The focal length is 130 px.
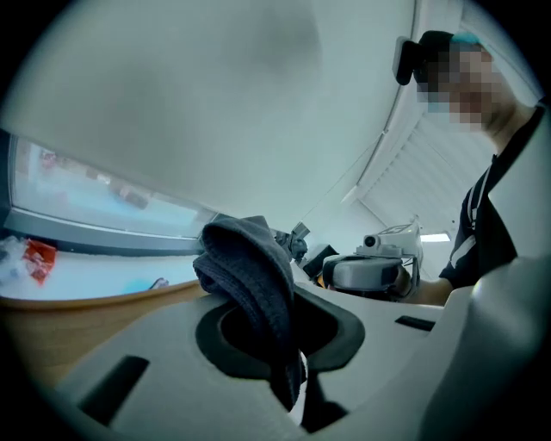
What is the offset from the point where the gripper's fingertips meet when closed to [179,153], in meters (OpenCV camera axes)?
(-0.211, -0.189, 0.113)

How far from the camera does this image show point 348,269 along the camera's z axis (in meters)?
0.11

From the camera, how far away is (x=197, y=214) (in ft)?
2.10

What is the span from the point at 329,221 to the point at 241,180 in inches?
124.43

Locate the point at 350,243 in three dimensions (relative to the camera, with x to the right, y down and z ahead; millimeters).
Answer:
(2111, 712, 3308)

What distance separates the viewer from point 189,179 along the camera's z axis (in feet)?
0.92

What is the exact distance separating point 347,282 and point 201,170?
0.36m

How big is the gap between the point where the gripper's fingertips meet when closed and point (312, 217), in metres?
1.78

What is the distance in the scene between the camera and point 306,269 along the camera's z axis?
3551 mm

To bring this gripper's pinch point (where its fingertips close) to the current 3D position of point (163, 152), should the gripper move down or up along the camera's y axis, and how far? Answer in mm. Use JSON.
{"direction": "up", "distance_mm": 183}

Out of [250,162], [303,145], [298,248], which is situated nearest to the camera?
[250,162]

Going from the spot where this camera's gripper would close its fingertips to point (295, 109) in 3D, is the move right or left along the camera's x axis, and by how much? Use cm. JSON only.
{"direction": "right", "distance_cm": 5.7}

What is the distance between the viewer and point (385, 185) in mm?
2421

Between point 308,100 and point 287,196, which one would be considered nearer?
point 308,100

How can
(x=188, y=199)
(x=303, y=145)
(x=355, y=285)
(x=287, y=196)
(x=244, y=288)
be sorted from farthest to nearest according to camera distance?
(x=287, y=196) > (x=303, y=145) > (x=188, y=199) > (x=355, y=285) > (x=244, y=288)

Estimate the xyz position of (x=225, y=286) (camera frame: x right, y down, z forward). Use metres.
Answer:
(-0.031, 0.044, 0.075)

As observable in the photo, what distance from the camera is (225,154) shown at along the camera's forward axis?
0.30 m

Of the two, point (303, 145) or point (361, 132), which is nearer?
point (303, 145)

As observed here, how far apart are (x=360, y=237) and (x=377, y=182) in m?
1.57

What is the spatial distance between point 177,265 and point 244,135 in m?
0.63

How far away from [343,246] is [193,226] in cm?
363.7

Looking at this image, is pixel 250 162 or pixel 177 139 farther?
pixel 250 162

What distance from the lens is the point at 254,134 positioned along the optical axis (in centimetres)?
32.1

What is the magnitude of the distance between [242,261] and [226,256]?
0.01 metres

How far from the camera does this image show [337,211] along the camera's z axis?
119.77 inches

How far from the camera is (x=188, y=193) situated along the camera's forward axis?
301 millimetres

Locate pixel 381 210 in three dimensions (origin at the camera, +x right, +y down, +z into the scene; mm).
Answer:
(3060, -210, 3129)
